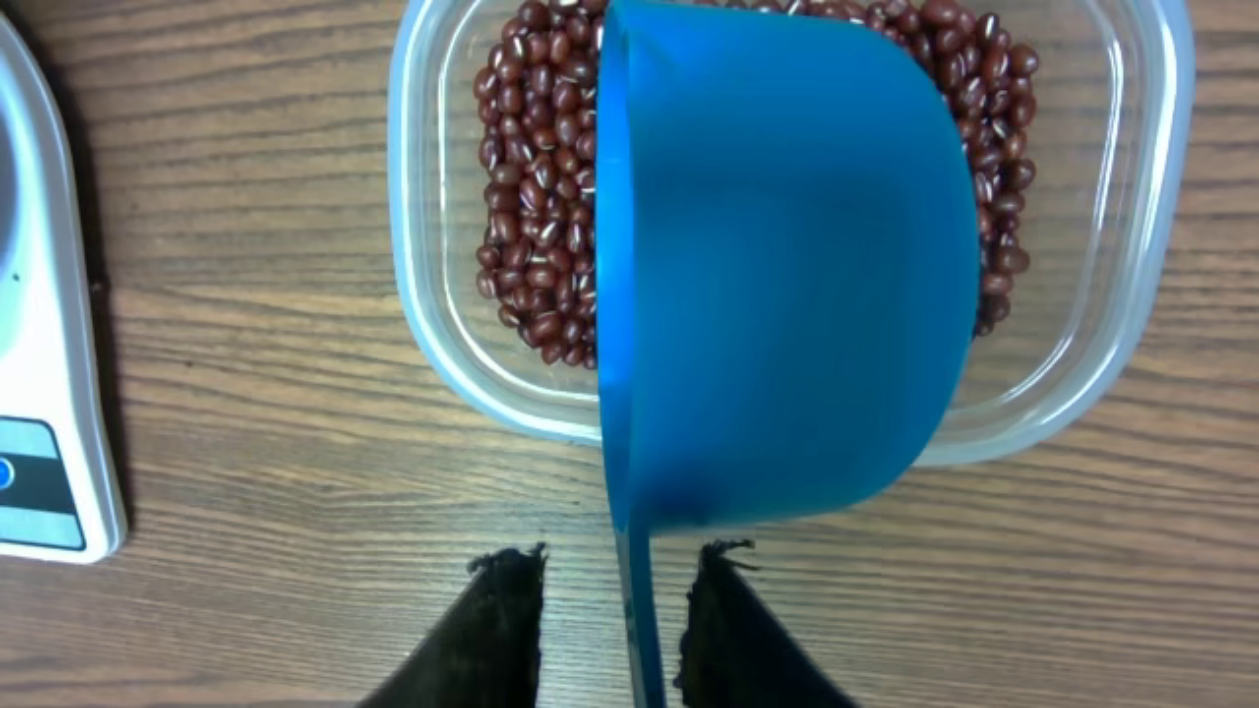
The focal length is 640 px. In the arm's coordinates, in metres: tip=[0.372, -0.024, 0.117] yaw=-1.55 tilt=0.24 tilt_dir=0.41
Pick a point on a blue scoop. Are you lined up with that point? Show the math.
Blue scoop: pixel (789, 242)
Spot straight below the gripper: (660, 378)
Error right in the picture ≈ 0.022 m
Error up in the picture ≈ 0.051 m
Picture right, in the arm's axes = (cos(yaw), sin(yaw)) = (cos(-1.55), sin(-1.55)) = (0.021, -1.000)
Picture up, in the arm's axes = (-sin(yaw), cos(yaw)) = (1.000, 0.021)
Move = error right × picture right + error up × picture up = 0.022 × (0.021, -1.000) + 0.051 × (1.000, 0.021) = (0.051, -0.021) m
New position = tip + move = (0.372, -0.024) + (0.051, -0.021) = (0.423, -0.045) m
Length of the move = √(0.051² + (-0.021)²) = 0.055 m
Lined up (within 0.02 m)? 0.055 ≥ 0.02, so no
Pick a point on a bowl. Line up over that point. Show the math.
Bowl: pixel (1108, 136)
Spot straight below the gripper: (660, 378)
Error right in the picture ≈ 0.132 m
Error up in the picture ≈ 0.077 m
Picture right, in the arm's axes = (cos(yaw), sin(yaw)) = (cos(-1.55), sin(-1.55)) = (0.021, -1.000)
Picture up, in the arm's axes = (-sin(yaw), cos(yaw)) = (1.000, 0.021)
Move = error right × picture right + error up × picture up = 0.132 × (0.021, -1.000) + 0.077 × (1.000, 0.021) = (0.080, -0.130) m
New position = tip + move = (0.372, -0.024) + (0.080, -0.130) = (0.452, -0.154) m
Length of the move = √(0.080² + (-0.130)²) = 0.153 m
Lined up before the move (within 0.02 m)? 0.153 ≥ 0.02, so no
